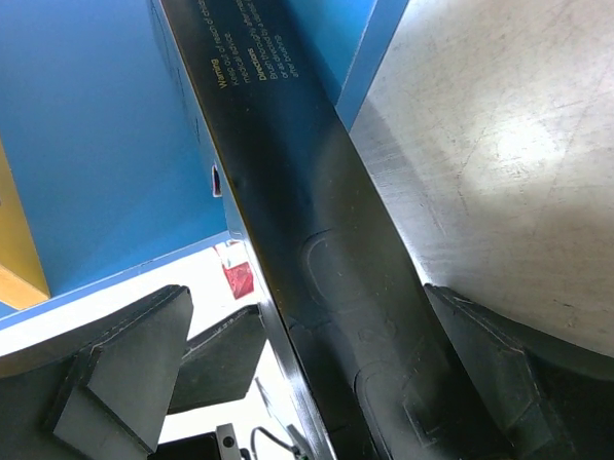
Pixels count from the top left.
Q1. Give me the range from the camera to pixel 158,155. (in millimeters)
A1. 205mm

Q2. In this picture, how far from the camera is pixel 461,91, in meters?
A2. 0.107m

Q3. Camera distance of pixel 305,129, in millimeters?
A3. 128mm

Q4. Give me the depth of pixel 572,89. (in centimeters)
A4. 8.2cm

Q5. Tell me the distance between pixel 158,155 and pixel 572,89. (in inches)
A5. 7.0in

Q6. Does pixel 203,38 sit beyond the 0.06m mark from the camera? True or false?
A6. True

